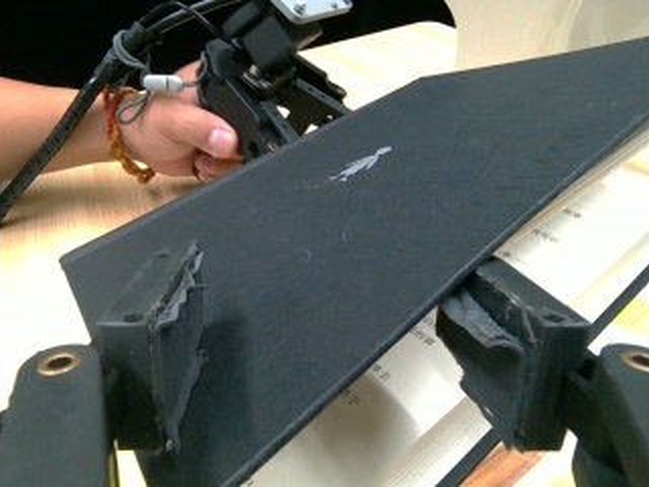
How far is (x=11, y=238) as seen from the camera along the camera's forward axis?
1.063 feet

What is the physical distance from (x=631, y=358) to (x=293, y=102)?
26.7 centimetres

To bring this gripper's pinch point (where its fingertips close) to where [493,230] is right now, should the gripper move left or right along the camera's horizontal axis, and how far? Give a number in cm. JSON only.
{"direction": "right", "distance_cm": 3.8}

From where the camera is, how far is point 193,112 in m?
0.278

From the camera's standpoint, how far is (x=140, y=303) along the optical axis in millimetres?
70

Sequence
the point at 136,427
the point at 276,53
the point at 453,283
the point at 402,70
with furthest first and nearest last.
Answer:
the point at 402,70
the point at 276,53
the point at 453,283
the point at 136,427

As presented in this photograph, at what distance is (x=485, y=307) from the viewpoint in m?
0.085

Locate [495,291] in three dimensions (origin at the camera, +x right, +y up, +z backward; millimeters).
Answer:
(30, -8, -81)

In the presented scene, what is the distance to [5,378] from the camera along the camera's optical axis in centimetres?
23.3

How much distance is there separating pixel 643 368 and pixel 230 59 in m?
0.263

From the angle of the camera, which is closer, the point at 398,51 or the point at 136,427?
the point at 136,427

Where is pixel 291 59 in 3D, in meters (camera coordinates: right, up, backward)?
(-0.023, 0.121, -0.289)

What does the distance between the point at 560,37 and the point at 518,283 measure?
0.332 m

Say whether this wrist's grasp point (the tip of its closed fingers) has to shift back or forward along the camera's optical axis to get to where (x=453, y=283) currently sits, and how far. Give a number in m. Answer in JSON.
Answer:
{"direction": "back", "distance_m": 0.024}

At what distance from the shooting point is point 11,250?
0.314 m

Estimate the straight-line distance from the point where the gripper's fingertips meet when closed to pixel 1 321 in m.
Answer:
0.258

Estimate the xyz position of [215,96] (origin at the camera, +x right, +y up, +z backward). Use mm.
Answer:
(-68, 91, -269)

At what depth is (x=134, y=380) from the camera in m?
0.065

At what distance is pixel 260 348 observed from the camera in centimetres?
8.8

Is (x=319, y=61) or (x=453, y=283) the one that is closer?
(x=453, y=283)

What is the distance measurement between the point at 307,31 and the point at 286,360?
0.757 feet

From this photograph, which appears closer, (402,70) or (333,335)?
(333,335)

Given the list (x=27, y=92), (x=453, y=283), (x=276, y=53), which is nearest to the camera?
(x=453, y=283)

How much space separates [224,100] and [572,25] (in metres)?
0.257

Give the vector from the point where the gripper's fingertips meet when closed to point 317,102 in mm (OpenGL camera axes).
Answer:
(-3, 101, -184)

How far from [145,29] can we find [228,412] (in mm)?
285

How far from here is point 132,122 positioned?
0.312 meters
